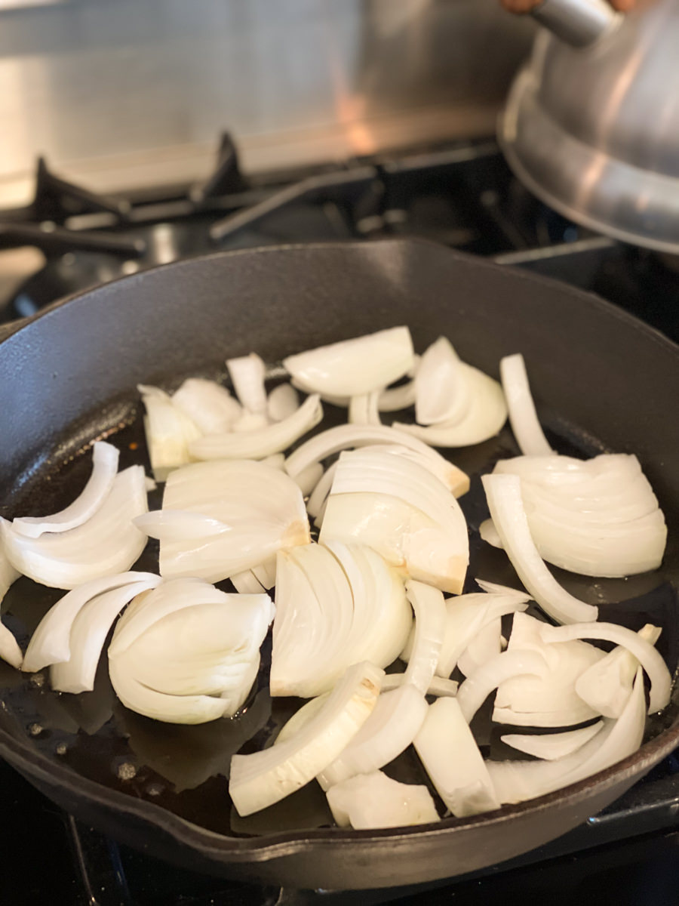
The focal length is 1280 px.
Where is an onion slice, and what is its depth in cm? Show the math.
Position in the image: (305, 744)
Opposite edges: (236, 806), (383, 674)
Span in pixels = √((383 - 236)² + (806 - 674)²) = 198 px
Physical span ≈ 6.8 cm
Distance = focal length × physical span / span in pixels = 1280 × 6.8 / 198 = 44.0 cm
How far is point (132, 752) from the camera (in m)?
0.467
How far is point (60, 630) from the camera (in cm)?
47.8
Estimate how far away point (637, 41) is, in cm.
58.6
